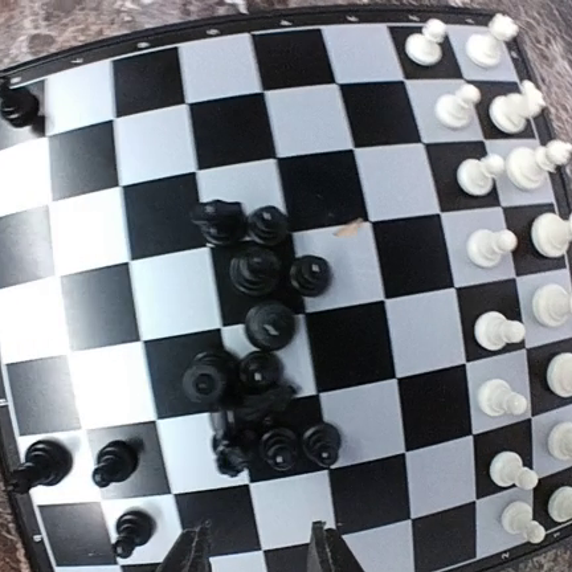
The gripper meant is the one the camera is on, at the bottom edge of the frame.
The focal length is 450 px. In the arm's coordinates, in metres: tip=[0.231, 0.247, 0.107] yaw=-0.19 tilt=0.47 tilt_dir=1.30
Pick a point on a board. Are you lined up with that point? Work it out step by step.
Board: at (294, 111)
Going straight down, the gripper lands at: (251, 456)
Gap right in the image: about 0.018 m
Gap up in the image: about 0.139 m
Image right, in the arm's axes = (cos(yaw), sin(yaw)) = (cos(-0.19), sin(-0.19)) = (0.982, -0.189)
Image up, in the arm's axes = (-sin(yaw), cos(yaw)) = (0.189, 0.982)
Move = gap right * image right + gap up * image up = 0.018 * (0.982, -0.189) + 0.139 * (0.189, 0.982) = (0.044, 0.133) m
Goal = tip + move = (0.231, 0.247) + (0.044, 0.133) = (0.275, 0.380) m
Distance to move = sqrt(0.044^2 + 0.133^2) = 0.140 m
Lined up (within 0.02 m)? 0.140 >= 0.02, so no
